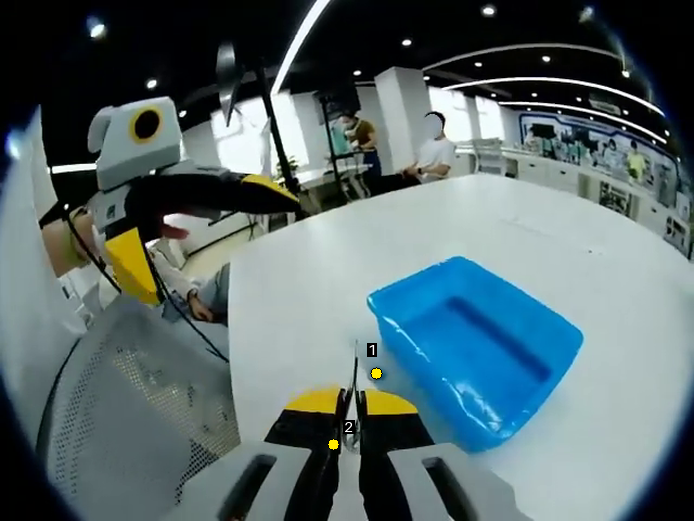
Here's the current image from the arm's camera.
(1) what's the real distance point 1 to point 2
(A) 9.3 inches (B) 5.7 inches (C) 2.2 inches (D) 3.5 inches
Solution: B
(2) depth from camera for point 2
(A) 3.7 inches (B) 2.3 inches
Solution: B
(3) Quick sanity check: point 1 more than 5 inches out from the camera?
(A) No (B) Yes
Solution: B
